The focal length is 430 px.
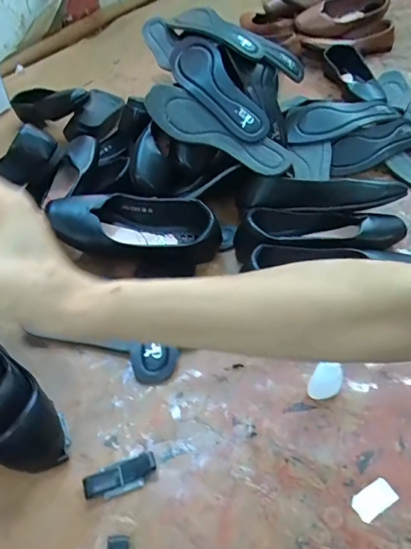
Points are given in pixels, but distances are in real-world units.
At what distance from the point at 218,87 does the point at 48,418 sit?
0.494 metres

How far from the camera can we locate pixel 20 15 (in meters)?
1.101

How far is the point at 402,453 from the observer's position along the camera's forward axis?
41.3cm

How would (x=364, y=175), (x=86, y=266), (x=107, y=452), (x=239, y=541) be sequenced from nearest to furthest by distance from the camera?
1. (x=239, y=541)
2. (x=107, y=452)
3. (x=86, y=266)
4. (x=364, y=175)

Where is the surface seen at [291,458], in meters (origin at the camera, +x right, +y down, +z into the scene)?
(0.082, 0.176, 0.415)

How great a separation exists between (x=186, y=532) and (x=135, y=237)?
0.355 meters

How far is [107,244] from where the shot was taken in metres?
0.562

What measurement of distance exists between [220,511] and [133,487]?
0.269ft

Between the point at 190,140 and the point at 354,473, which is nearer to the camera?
the point at 354,473

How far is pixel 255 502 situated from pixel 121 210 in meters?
0.395

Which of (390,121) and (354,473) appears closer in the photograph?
(354,473)

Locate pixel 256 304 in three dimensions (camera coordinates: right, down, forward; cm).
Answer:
(3.3, 1.9, 27.6)

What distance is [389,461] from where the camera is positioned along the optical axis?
1.339ft

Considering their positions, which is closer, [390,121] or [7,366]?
[7,366]

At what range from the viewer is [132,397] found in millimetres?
469

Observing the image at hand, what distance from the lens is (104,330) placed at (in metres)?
0.271

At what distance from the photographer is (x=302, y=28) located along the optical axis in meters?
1.092

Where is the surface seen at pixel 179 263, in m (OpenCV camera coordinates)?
(-0.035, -0.015, 0.592)

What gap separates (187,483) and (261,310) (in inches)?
8.69

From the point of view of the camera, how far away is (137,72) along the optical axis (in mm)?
1101

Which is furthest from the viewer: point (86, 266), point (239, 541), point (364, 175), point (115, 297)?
point (364, 175)

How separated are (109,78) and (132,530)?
103.9 centimetres

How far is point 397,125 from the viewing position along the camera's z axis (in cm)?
72.7
